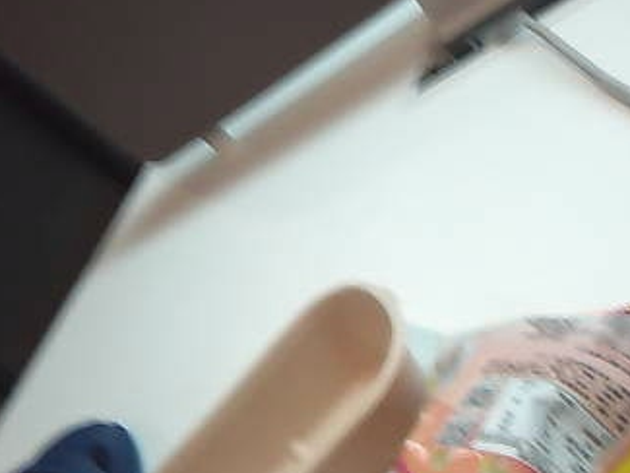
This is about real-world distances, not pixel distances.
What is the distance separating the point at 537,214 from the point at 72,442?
33.7cm

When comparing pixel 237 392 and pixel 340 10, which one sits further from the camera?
pixel 340 10

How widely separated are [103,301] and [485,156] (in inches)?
20.18

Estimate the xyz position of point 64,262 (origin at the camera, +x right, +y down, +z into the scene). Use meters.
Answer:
(-0.974, 0.107, 3.582)

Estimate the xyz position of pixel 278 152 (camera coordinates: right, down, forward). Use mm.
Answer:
(-33, -77, 823)

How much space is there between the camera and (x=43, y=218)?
3592 millimetres

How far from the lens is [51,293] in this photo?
3.50 m

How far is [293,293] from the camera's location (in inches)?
23.78

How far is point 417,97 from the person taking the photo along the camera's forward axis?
0.67 meters

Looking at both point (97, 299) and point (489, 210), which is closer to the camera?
point (489, 210)

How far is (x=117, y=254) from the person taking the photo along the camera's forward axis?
3.276 feet

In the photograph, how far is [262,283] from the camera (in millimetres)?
656

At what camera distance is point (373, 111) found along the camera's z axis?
2.350 ft

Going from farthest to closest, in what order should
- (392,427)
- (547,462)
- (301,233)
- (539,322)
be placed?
(301,233)
(392,427)
(539,322)
(547,462)

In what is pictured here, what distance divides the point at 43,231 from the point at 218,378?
3128 mm

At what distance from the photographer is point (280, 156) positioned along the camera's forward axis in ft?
2.67

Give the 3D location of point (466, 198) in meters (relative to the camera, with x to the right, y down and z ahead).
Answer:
(0.089, -0.022, 0.515)

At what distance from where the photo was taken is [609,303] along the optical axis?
1.203 ft

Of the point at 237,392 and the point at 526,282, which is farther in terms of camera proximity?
the point at 237,392

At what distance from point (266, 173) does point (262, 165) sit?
0.02 meters

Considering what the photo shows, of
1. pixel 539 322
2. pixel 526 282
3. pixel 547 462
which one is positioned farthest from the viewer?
pixel 526 282

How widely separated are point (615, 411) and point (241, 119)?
75.3 cm

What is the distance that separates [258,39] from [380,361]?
0.47 meters
